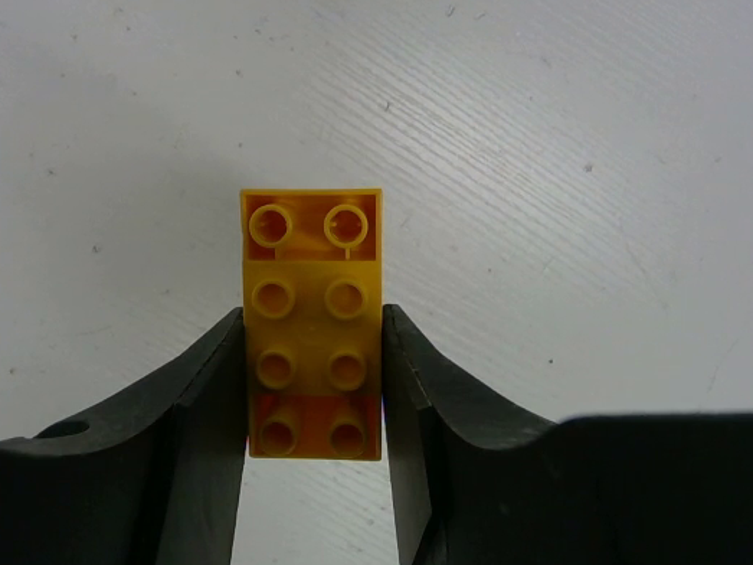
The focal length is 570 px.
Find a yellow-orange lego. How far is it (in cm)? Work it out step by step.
Location: (311, 284)
Endpoints: (311, 190), (311, 457)
Size in the image = 457 - 190 = 267 px
Actual size ≈ 6.2 cm
Depth = focal length · actual size / size in the image = 570 · 6.2 / 267 = 13.2 cm
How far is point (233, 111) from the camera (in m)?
0.225
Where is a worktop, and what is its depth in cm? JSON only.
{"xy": [566, 68], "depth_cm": 22.8}
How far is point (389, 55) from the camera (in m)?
0.224
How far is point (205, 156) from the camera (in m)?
0.227
